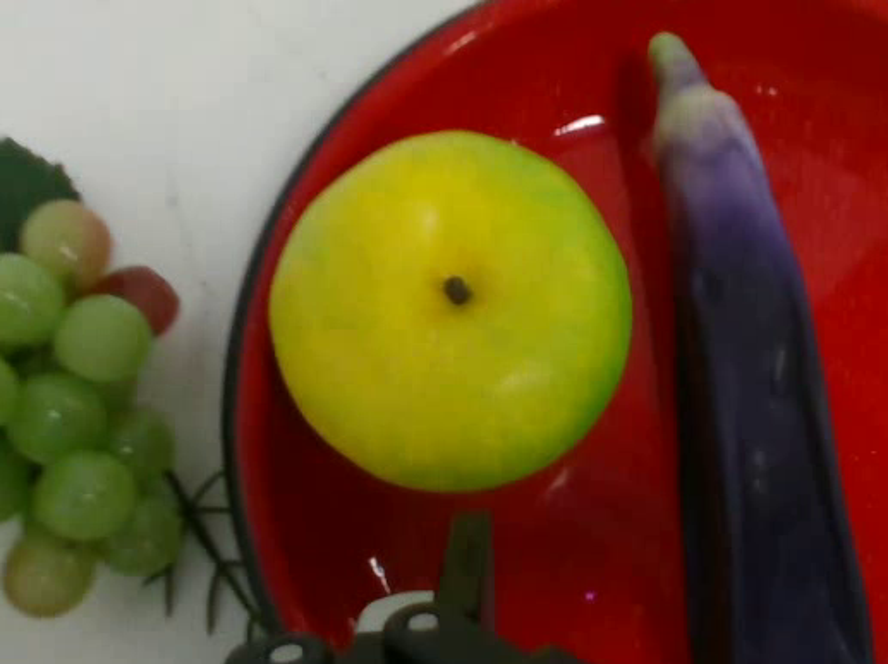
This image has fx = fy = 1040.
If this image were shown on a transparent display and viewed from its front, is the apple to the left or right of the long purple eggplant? left
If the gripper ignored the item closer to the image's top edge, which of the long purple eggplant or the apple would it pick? the long purple eggplant
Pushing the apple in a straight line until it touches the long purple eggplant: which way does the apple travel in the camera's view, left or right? right
